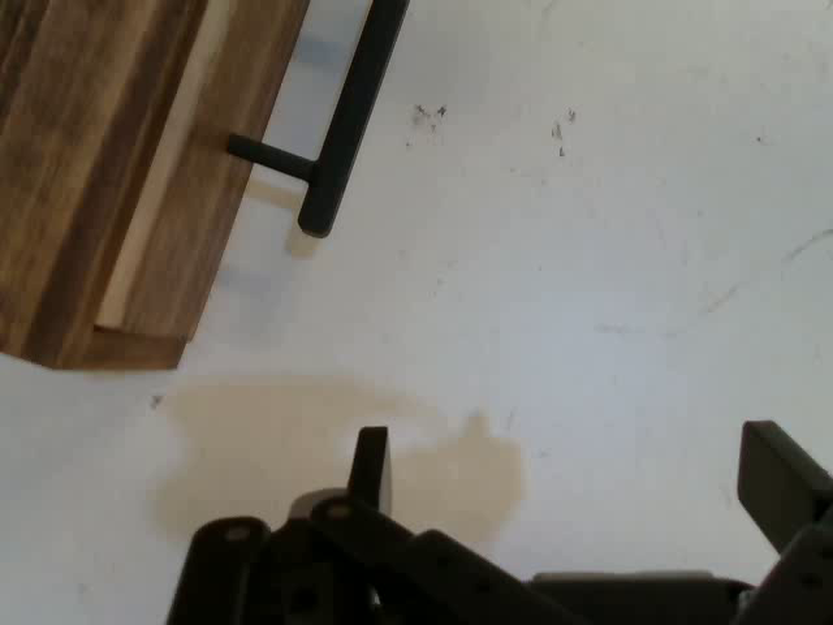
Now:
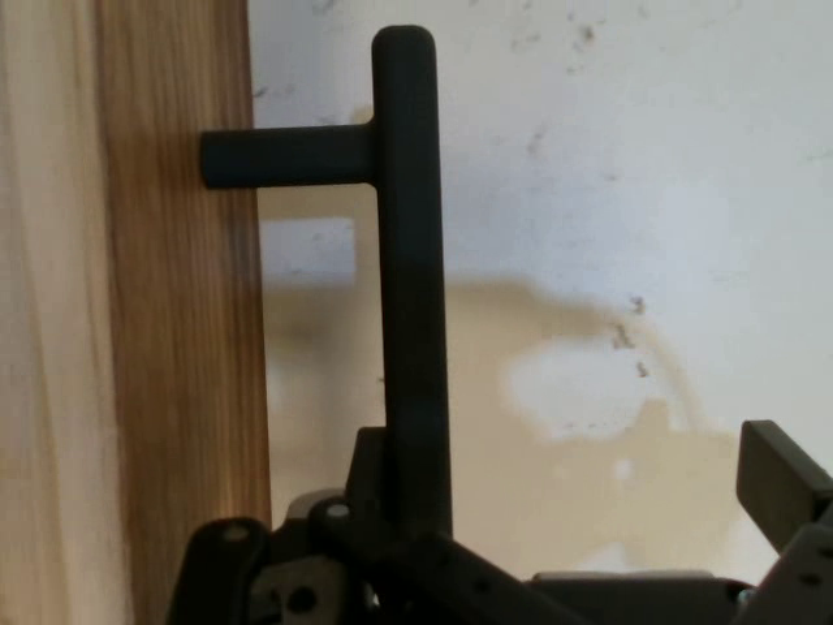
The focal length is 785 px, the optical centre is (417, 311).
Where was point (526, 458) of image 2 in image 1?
[480, 180]
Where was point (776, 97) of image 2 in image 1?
[682, 33]
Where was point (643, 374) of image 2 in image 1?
[561, 155]
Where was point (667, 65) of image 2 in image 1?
out of view
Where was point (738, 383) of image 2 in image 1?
[610, 178]
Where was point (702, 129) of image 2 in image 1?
[638, 36]
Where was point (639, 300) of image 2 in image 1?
[574, 114]
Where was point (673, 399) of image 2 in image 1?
[573, 174]
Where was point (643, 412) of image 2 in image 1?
[554, 176]
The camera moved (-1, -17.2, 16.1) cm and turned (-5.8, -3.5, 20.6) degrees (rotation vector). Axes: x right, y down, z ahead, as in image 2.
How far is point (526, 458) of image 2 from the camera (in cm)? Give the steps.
Same point in image 1: (480, 180)
Lens distortion: small
With the camera's turn undone = (480, 180) rotated by (5.8, 3.5, -20.6) degrees = (463, 74)
Parallax in y = 74 - 458 = -384 px
Pixels from centre = 74 - 311 = -237 px
Depth = (focal length * move down - pixels from centre * move ahead) / parallax = (785 * (-17.2) - (-237) * 16.1) / (-384) = (-13502 - (-3815.7)) / (-384) = -9686.3 / (-384) = 25.2 cm
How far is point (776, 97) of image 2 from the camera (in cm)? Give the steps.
Same point in image 1: (682, 33)
Lens distortion: small
With the camera's turn undone = (682, 33) rotated by (5.8, 3.5, -20.6) degrees = (611, -156)
Parallax in y = -156 - 97 = -253 px
Pixels from centre = -156 - 311 = -467 px
Depth = (focal length * move down - pixels from centre * move ahead) / parallax = (785 * (-17.2) - (-467) * 16.1) / (-253) = (-13502 - (-7518.7)) / (-253) = -5983.3 / (-253) = 23.6 cm
